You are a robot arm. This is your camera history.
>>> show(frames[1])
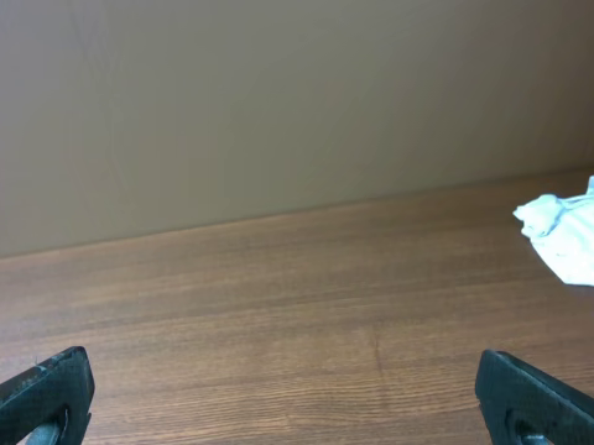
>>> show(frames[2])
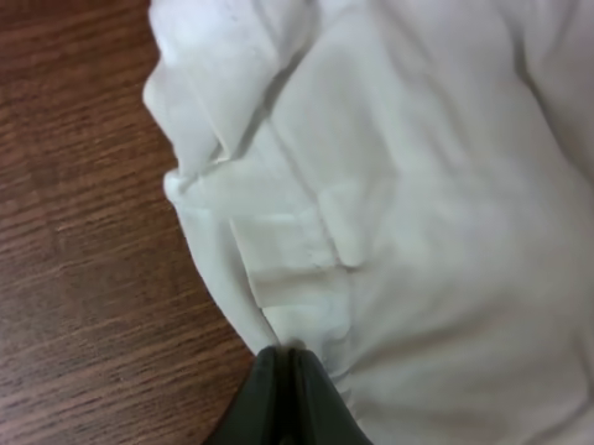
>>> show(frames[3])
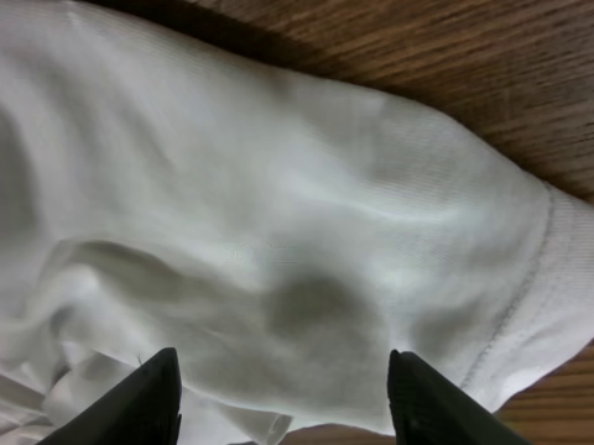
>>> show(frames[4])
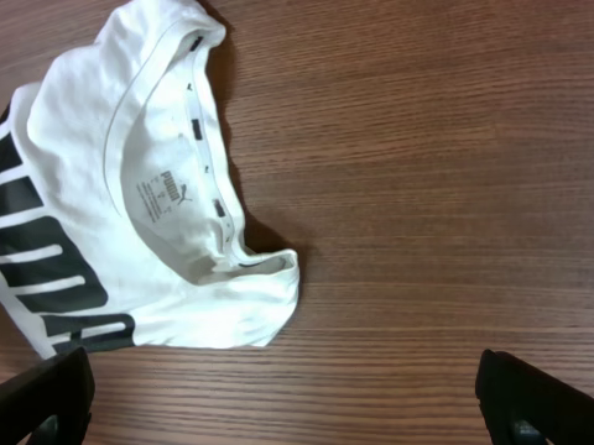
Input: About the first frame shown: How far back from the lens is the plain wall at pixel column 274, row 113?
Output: 56.0 cm.
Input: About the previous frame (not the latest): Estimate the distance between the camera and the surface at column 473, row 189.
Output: 8.7 cm.
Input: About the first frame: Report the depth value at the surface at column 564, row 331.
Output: 33.2 cm.
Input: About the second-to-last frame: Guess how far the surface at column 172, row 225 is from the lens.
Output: 10.7 cm.
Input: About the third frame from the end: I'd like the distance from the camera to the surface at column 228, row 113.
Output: 9.8 cm.
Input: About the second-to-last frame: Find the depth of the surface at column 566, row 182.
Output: 9.1 cm.
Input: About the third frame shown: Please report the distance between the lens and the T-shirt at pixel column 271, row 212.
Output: 10.0 cm.
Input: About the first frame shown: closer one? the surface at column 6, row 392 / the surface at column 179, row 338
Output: The surface at column 6, row 392.
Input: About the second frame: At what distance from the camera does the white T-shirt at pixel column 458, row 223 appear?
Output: 10.1 cm.
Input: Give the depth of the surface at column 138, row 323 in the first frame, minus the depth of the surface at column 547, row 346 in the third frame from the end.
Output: 33.3 cm.
